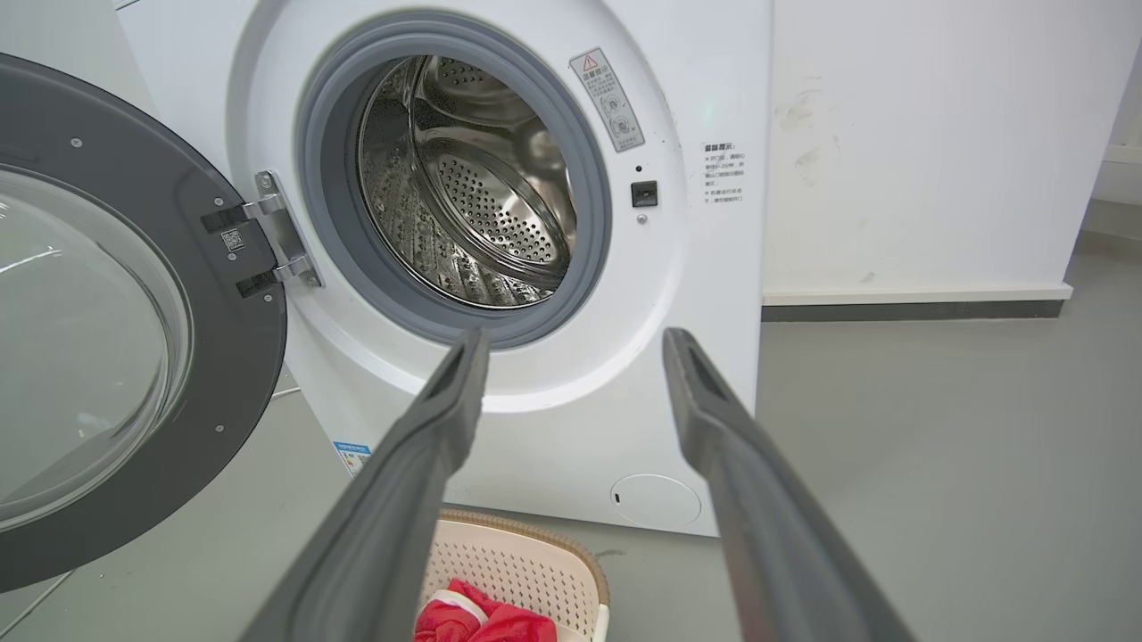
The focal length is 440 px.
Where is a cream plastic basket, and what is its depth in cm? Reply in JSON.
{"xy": [521, 563], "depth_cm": 51.3}
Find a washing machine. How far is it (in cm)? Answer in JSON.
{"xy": [426, 170], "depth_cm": 82.3}
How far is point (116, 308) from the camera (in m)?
0.388
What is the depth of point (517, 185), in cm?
80.1
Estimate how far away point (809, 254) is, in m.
0.931
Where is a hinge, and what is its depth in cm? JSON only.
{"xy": [268, 210], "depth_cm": 47.8}
